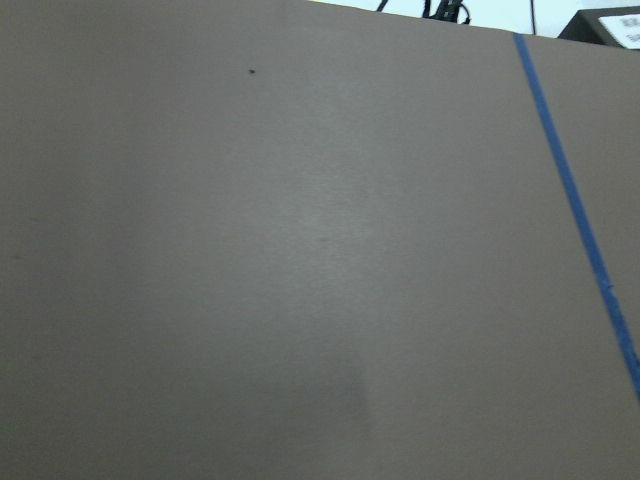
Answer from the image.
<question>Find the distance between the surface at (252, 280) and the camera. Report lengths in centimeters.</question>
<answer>24.0</answer>
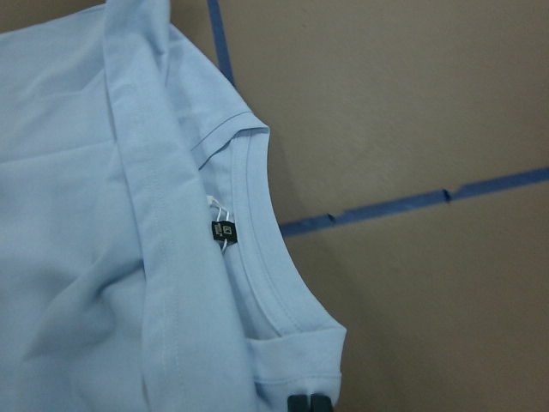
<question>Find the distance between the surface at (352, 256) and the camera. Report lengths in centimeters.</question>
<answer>24.8</answer>
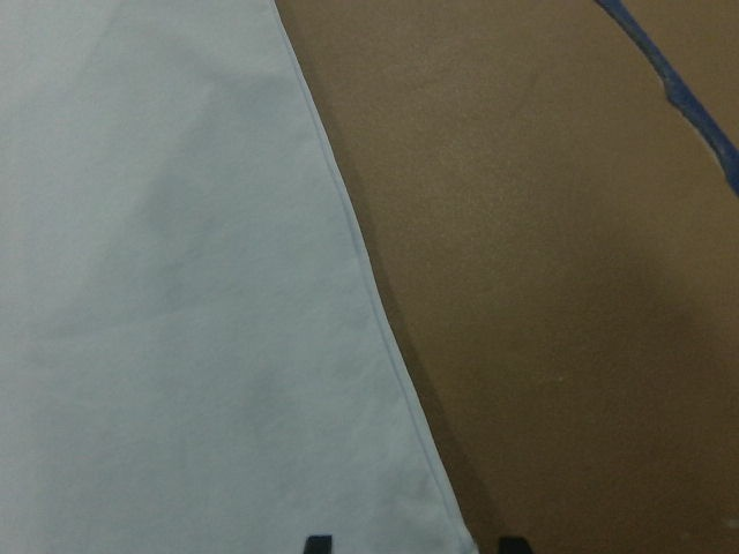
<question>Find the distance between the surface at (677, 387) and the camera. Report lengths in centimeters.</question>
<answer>16.7</answer>
